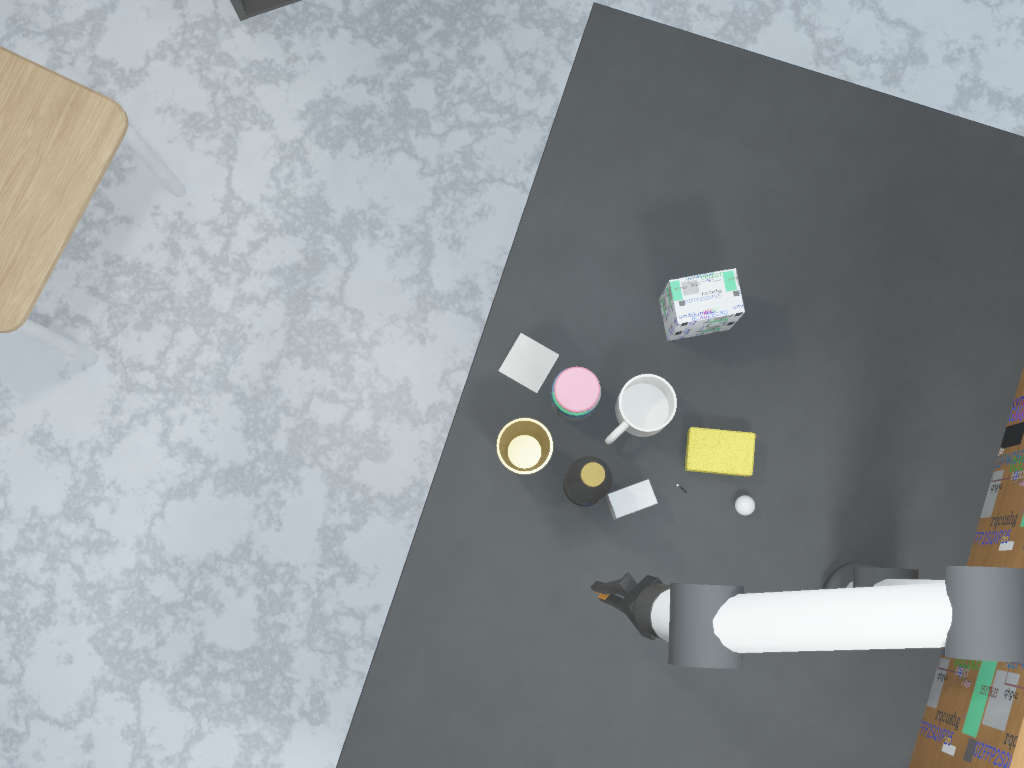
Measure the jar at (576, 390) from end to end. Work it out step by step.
Actual span ≈ 7.3 cm
Edges: (576, 367), (576, 420)
Apparent span = 420 - 367 = 53 px
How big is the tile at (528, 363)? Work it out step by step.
Actual span ≈ 6.2 cm
Edges: (518, 381), (539, 344)
Apparent span = √((539 - 518)² + (381 - 344)²) = 43 px
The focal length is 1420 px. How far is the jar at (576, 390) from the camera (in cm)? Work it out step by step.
Distance = focal length · actual span / apparent span = 1420 · 7.3 / 53 = 195.6 cm
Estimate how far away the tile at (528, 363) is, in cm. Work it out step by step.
Distance = focal length · actual span / apparent span = 1420 · 6.2 / 43 = 204.7 cm
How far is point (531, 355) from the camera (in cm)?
202.4
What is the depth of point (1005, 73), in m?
2.881
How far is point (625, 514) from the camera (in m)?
1.937
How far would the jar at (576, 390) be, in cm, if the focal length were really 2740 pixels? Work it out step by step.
Distance = focal length · actual span / apparent span = 2740 · 7.3 / 53 = 377.4 cm
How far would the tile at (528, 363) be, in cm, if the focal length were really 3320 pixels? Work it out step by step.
Distance = focal length · actual span / apparent span = 3320 · 6.2 / 43 = 478.7 cm
